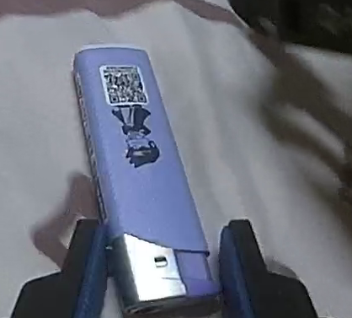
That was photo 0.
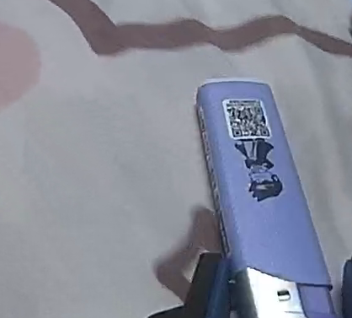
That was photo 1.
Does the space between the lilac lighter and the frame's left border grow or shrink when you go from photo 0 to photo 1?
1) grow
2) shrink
1)

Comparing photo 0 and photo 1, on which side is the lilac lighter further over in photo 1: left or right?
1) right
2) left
1)

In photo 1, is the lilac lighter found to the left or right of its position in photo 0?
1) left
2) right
2)

